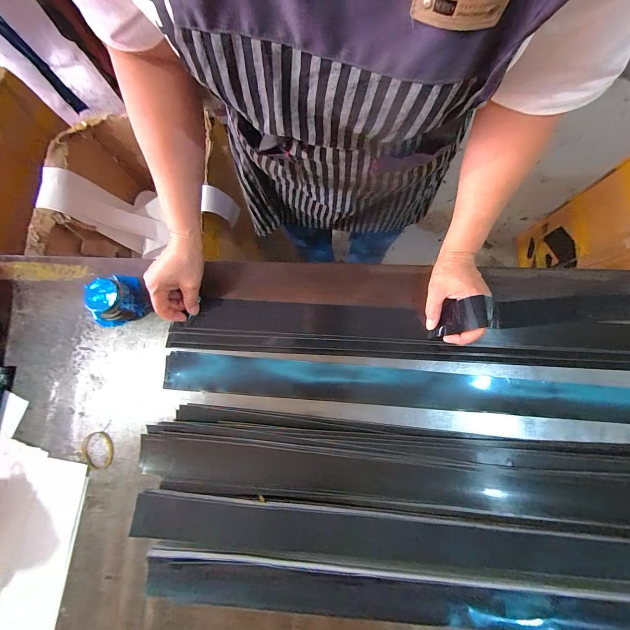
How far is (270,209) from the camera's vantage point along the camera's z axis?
69.0 cm

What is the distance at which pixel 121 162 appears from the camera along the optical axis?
101.2 cm

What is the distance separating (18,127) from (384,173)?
114.6 cm

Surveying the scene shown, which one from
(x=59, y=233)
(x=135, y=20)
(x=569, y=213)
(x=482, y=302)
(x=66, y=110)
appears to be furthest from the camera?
(x=66, y=110)

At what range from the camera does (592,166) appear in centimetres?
132.7

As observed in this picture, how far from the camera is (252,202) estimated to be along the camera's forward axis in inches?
25.61

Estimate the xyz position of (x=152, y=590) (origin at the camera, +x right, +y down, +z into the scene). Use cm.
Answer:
(-19.0, 32.0, 36.0)

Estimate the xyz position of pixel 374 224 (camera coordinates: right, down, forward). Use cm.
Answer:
(14.7, -22.6, 73.5)

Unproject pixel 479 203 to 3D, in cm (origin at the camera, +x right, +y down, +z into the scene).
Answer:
(20.9, -14.2, 37.8)

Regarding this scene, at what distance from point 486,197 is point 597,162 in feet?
4.93

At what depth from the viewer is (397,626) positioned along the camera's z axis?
0.39 meters

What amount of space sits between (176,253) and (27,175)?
0.92 m

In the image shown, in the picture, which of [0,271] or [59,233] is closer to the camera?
[0,271]

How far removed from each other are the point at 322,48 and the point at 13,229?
1071 millimetres

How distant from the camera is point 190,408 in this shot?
1.446ft

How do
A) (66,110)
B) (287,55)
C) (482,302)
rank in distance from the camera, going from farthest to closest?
(66,110)
(482,302)
(287,55)

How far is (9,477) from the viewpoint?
1.399 feet

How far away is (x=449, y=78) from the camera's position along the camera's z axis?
216 millimetres

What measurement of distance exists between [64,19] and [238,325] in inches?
34.30

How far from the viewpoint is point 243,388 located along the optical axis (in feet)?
1.49

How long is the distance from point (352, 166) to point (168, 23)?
245mm

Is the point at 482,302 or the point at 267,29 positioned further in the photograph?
the point at 482,302

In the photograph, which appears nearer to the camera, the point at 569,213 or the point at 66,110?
the point at 569,213
